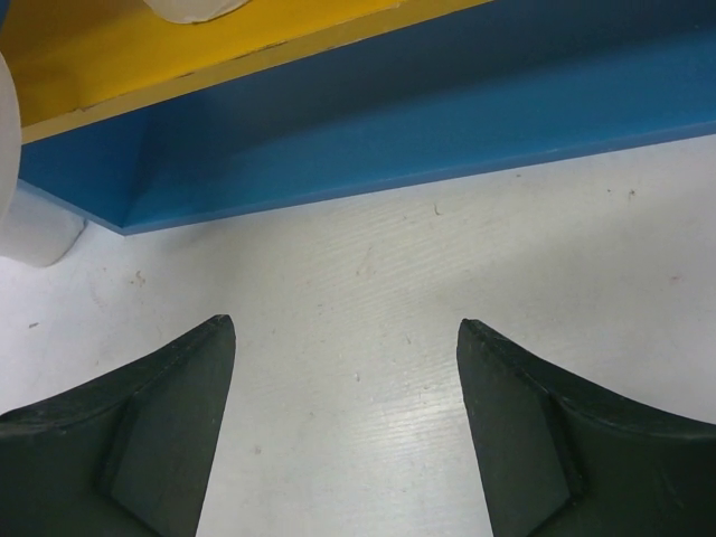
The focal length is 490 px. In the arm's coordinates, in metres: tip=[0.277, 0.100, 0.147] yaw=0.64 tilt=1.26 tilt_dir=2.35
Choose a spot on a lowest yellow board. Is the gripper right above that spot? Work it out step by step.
Lowest yellow board: pixel (102, 60)
Going straight down, the gripper lands at: (454, 384)
Error right in the picture ≈ -0.152 m
Error up in the picture ≈ 0.168 m
Picture right, in the arm's axes = (cos(yaw), sin(yaw)) = (cos(0.64), sin(0.64)) = (0.802, 0.597)
Picture up, in the arm's axes = (-sin(yaw), cos(yaw)) = (-0.597, 0.802)
Move = error right · picture right + error up · picture up = -0.152 · (0.802, 0.597) + 0.168 · (-0.597, 0.802) = (-0.222, 0.044) m
New position = tip + move = (0.277, 0.100) + (-0.222, 0.044) = (0.055, 0.144) m
Distance to move = √((-0.222)² + 0.044²) = 0.226 m
Lined up (within 0.02 m)? 0.226 ≥ 0.02, so no
